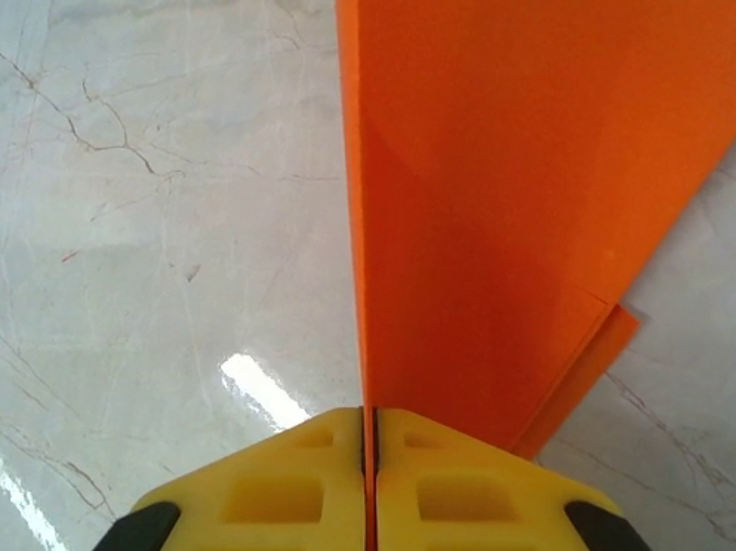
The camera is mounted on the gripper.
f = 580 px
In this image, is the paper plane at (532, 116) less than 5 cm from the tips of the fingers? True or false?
False.

